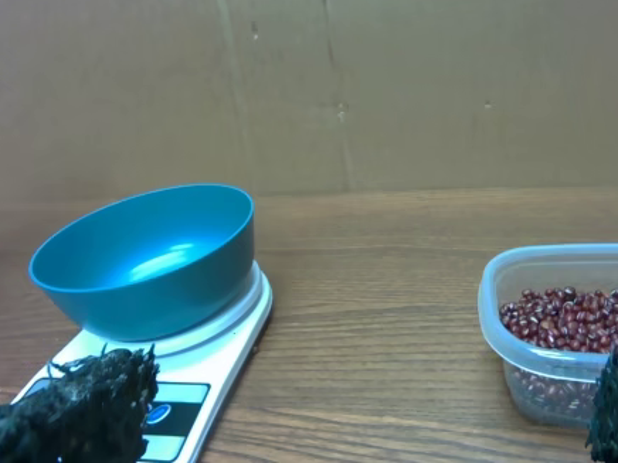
Query: Advance the TCP 0.2 metres along its approach direction: would it remain short of the bowl at (142, 266)?
Result: yes
Query: Is the bowl at (142, 266) positioned to the left or right of the gripper in this frame?
Result: left
